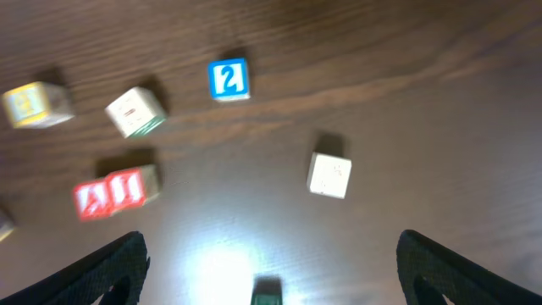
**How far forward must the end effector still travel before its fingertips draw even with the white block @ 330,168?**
13 centimetres

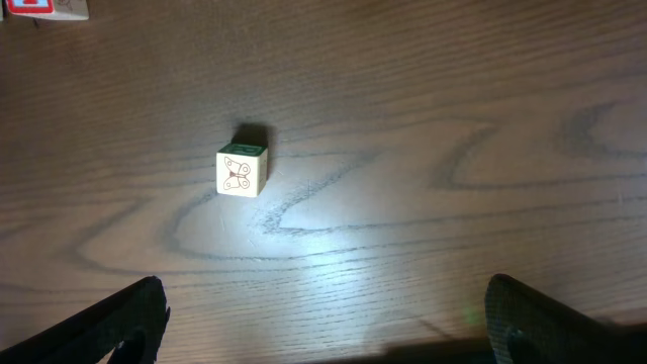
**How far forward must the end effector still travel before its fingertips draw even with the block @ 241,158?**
14 centimetres

